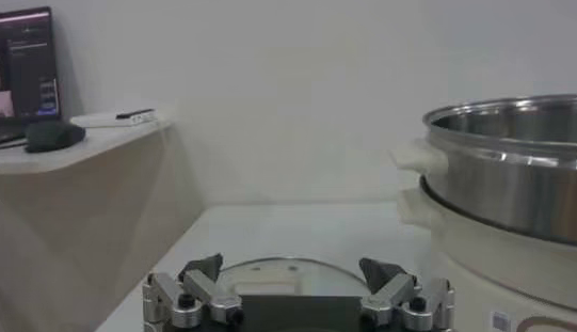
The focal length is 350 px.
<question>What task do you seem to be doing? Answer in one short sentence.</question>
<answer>I seem to be handling a round, clear lid next to a steamer.</answer>
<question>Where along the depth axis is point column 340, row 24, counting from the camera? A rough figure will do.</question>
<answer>675 millimetres</answer>
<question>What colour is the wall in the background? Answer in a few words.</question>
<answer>White or pale grey</answer>
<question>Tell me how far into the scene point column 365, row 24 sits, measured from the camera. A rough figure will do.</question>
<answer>668 millimetres</answer>
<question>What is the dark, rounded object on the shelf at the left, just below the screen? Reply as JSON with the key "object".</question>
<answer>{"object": "computer mouse"}</answer>
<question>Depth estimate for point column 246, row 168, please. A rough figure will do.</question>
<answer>775 millimetres</answer>
